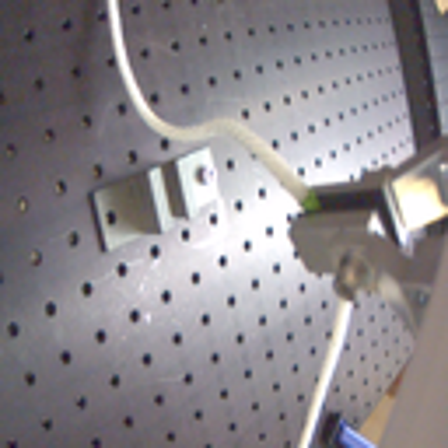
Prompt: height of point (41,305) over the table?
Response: 0.0 cm

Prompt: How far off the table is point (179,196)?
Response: 2.1 cm

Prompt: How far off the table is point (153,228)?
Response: 1.8 cm

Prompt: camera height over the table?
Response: 22.4 cm

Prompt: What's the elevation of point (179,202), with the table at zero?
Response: 2.0 cm

